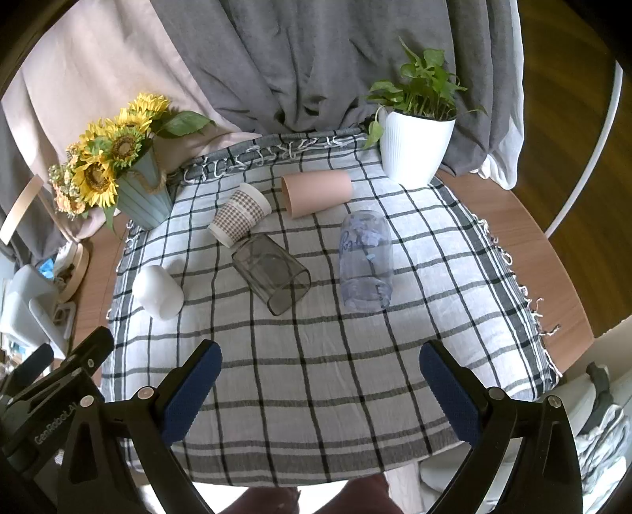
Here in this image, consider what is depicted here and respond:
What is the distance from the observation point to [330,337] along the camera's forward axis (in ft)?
0.963

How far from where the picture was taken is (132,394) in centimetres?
25.6

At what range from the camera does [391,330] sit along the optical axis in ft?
0.953

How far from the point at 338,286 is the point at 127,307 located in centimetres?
37.6

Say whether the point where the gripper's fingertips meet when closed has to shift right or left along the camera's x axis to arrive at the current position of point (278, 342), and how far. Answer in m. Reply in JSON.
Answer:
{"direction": "left", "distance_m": 0.053}

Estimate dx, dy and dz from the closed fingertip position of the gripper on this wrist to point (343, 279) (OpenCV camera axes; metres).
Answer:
(0.027, -0.027, 0.158)

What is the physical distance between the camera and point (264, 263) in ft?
1.180

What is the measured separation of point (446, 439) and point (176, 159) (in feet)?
2.338

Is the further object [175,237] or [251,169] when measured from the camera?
[251,169]

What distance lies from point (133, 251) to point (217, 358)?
18.80 inches

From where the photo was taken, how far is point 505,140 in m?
0.365

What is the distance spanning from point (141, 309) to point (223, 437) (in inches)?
9.95

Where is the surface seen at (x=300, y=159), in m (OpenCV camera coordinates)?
(-0.042, -0.248, 0.497)

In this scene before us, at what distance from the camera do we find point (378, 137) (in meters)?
0.336

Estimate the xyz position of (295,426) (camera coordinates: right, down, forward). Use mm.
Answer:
(-28, 177, 237)

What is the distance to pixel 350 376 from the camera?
0.264 metres

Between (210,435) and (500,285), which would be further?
(500,285)

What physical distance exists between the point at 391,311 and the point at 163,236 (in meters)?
0.444

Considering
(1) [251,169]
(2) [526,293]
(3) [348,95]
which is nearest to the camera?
(2) [526,293]

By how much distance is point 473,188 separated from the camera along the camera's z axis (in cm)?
43.2

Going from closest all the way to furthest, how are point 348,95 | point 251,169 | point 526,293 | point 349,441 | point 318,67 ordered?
point 349,441 < point 526,293 < point 318,67 < point 348,95 < point 251,169

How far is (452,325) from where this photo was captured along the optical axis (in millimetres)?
283

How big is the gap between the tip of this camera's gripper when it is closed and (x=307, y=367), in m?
0.166

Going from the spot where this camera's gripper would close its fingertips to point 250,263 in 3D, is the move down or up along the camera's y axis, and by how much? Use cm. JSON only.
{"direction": "up", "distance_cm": 4.9}

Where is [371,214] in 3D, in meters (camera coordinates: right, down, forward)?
(0.067, -0.074, 0.306)

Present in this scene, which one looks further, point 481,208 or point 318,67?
point 481,208

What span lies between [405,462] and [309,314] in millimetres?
226
